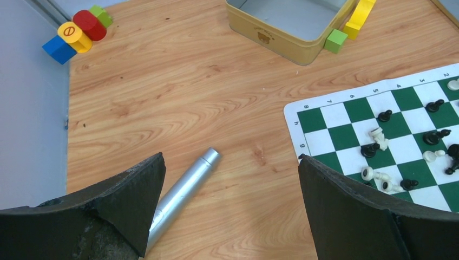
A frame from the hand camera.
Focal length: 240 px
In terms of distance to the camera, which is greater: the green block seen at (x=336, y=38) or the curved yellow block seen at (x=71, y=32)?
the curved yellow block
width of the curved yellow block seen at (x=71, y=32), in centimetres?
about 3.7 cm
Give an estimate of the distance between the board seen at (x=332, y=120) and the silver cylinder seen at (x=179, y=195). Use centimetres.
about 25.3 cm
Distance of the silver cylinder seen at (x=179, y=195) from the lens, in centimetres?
about 32.5 cm
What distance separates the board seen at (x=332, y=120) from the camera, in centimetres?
about 36.1 cm
